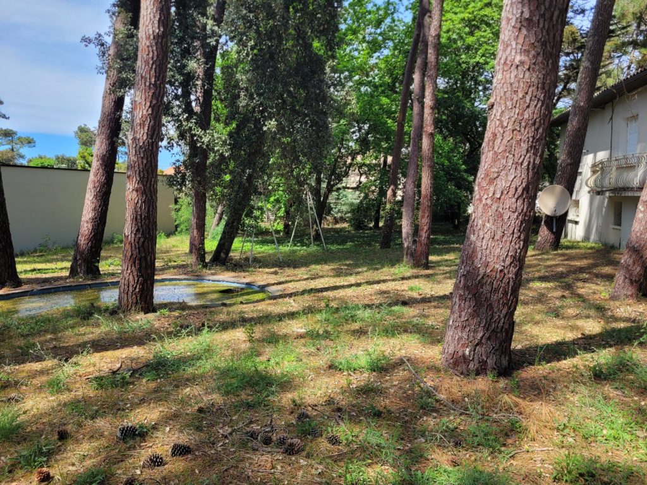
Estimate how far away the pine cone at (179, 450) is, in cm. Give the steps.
Edge pixels: (169, 451), (191, 449)
Physical size ~ 13.3 cm
Apparent size = sqrt((191 - 169)**2 + (451 - 449)**2) = 22 px
Focal length ~ 490 px
Depth = focal length * physical size / apparent size = 490 * 13.3 / 22 = 296.2 cm
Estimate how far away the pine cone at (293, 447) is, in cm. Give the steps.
Edge pixels: (283, 447), (303, 447)
Physical size ~ 12.5 cm
Apparent size = 303 - 283 = 20 px
Depth = focal length * physical size / apparent size = 490 * 12.5 / 20 = 306.2 cm
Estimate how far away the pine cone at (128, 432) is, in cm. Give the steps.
Edge pixels: (116, 432), (138, 432)
Physical size ~ 14.2 cm
Apparent size = 138 - 116 = 22 px
Depth = focal length * physical size / apparent size = 490 * 14.2 / 22 = 316.3 cm
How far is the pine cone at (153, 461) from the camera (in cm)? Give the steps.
Edge pixels: (142, 463), (164, 459)
Physical size ~ 13.4 cm
Apparent size = sqrt((164 - 142)**2 + (463 - 459)**2) = 22 px
Depth = focal length * physical size / apparent size = 490 * 13.4 / 22 = 298.5 cm
